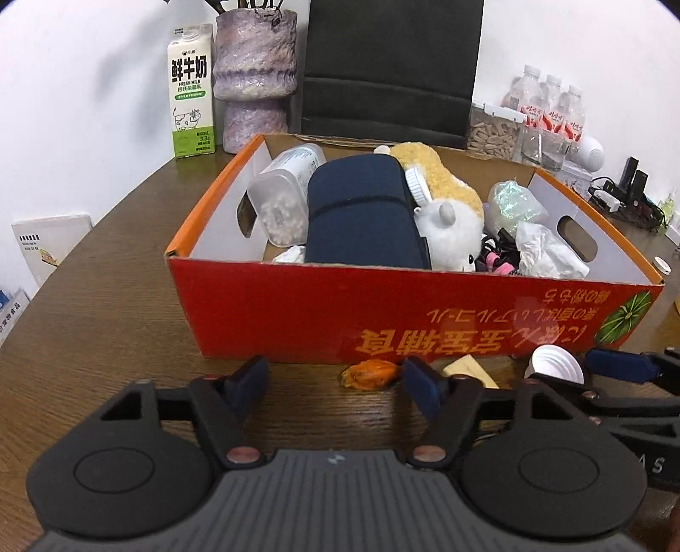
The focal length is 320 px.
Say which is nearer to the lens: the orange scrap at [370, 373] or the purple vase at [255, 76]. The orange scrap
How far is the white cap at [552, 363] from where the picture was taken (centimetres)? 15.6 cm
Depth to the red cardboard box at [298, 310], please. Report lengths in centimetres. 13.9 cm
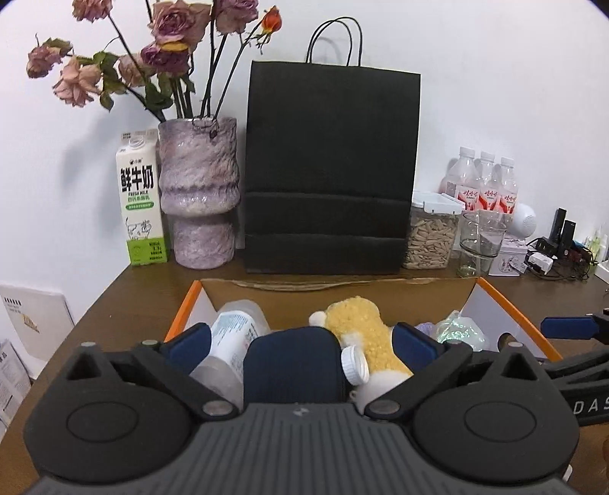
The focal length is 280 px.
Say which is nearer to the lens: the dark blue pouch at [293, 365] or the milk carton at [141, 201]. The dark blue pouch
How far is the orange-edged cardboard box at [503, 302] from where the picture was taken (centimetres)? 25.2 cm
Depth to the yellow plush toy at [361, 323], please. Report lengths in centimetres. 21.6 cm
